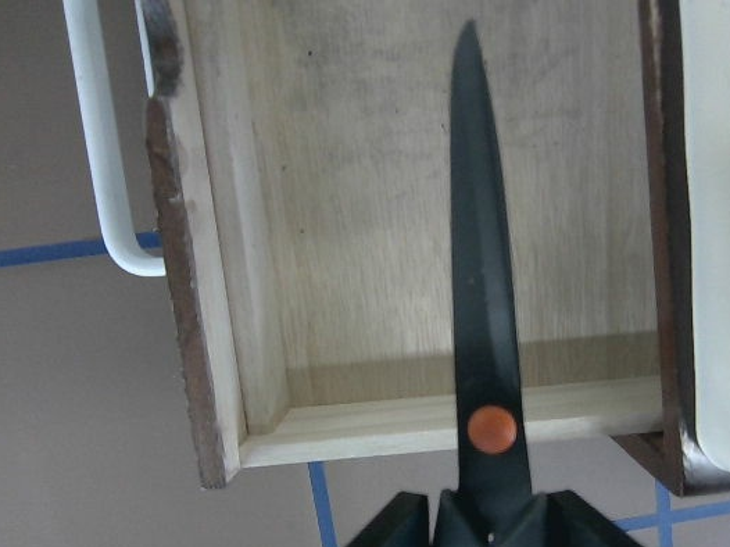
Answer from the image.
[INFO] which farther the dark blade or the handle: The handle
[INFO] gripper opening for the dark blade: 1.2 cm
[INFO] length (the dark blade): 9.9 cm
